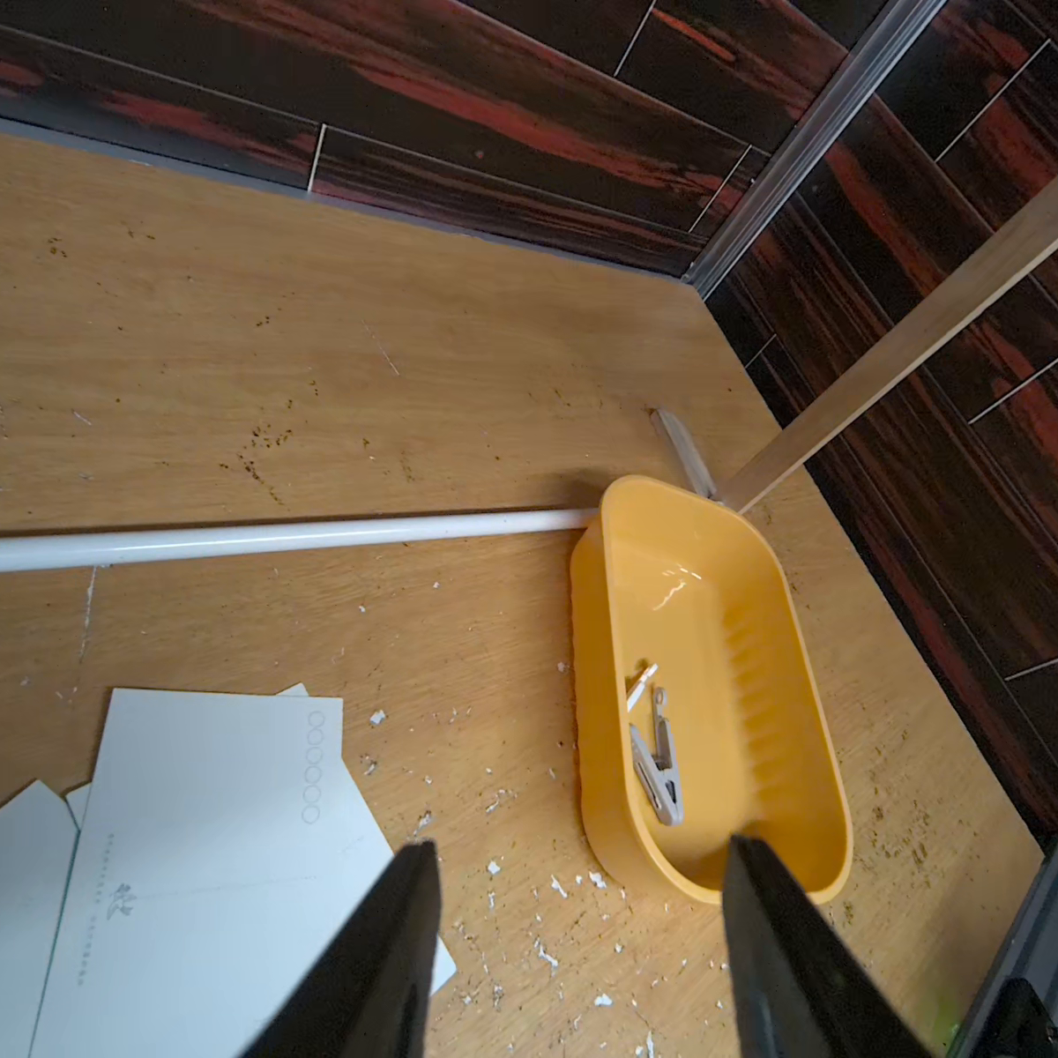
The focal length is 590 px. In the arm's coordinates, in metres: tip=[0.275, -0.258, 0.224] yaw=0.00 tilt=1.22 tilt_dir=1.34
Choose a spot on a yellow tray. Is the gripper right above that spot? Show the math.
Yellow tray: at (683, 600)
Where the gripper would land: (292, 980)
Offset right in the image ~ 0.221 m
Offset up in the image ~ 0.230 m
Image right, in the arm's axes = (cos(yaw), sin(yaw)) = (cos(0.00), sin(0.00)) = (1.000, 0.000)
Image up, in the arm's axes = (-sin(yaw), cos(yaw)) = (0.000, 1.000)
Move = offset right * image right + offset up * image up = 0.221 * (1.000, 0.000) + 0.230 * (0.000, 1.000) = (0.221, 0.230) m
Target = tip + move = (0.275, -0.258) + (0.221, 0.230) = (0.496, -0.028) m
Distance to move = sqrt(0.221**2 + 0.230**2) = 0.319 m
Lined up (within 0.02 m)? 0.319 >= 0.02, so no
